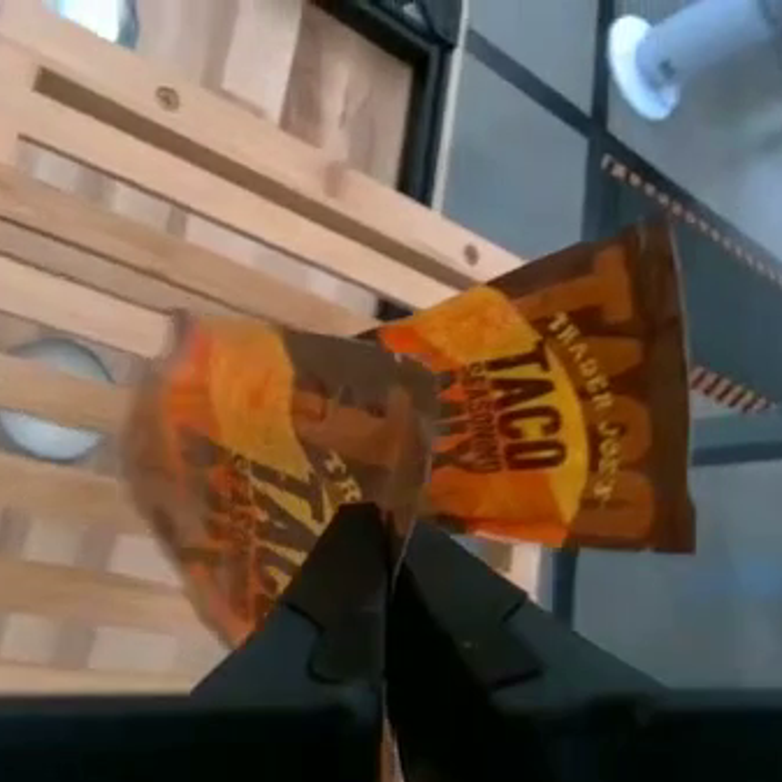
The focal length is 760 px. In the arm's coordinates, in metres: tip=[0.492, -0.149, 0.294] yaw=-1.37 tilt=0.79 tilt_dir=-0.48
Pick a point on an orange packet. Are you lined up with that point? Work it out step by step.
Orange packet: at (268, 476)
Spot straight below the gripper: (251, 553)
Error right in the picture ~ -0.003 m
Error up in the picture ~ 0.013 m
Picture right, in the arm's axes = (cos(yaw), sin(yaw)) = (cos(-1.37), sin(-1.37)) = (0.199, -0.980)
Picture up, in the arm's axes = (-sin(yaw), cos(yaw)) = (0.980, 0.199)
Move = error right * picture right + error up * picture up = -0.003 * (0.199, -0.980) + 0.013 * (0.980, 0.199) = (0.012, 0.006) m
Goal = tip + move = (0.492, -0.149) + (0.012, 0.006) = (0.504, -0.143) m
Length of the move = sqrt(0.012**2 + 0.006**2) = 0.013 m
Lined up (within 0.02 m)? 0.013 < 0.02, so yes
